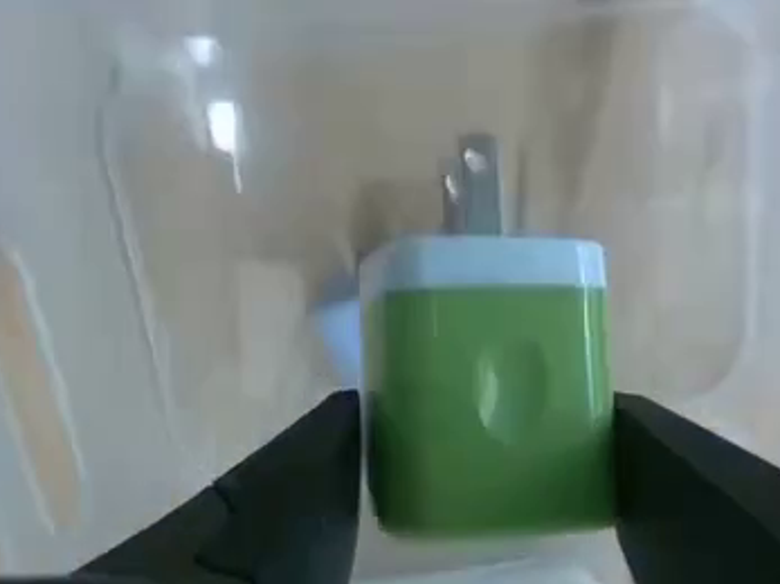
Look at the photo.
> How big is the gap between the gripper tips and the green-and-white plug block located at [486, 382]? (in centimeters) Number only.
1.4
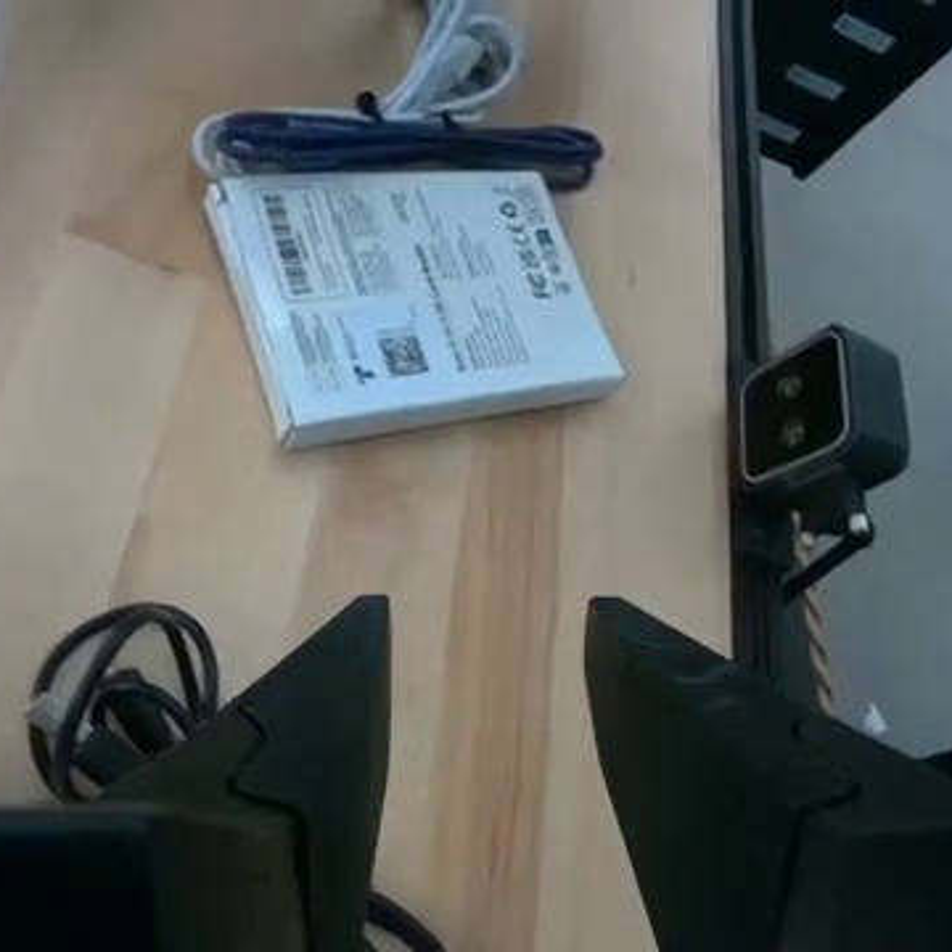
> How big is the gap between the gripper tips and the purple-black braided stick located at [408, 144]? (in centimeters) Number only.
22.6
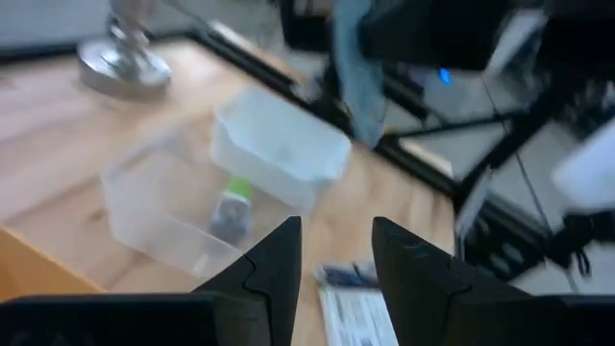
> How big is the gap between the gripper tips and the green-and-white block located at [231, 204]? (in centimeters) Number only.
25.5
